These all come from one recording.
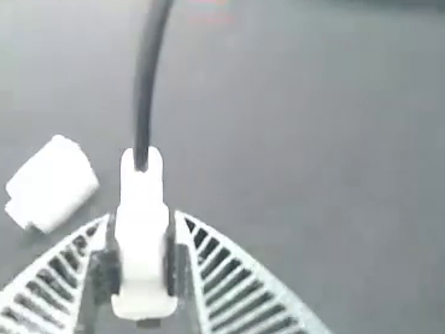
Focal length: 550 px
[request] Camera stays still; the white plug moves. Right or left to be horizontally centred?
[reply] right
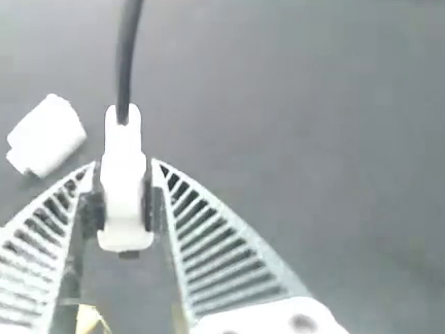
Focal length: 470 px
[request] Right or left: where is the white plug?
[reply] left
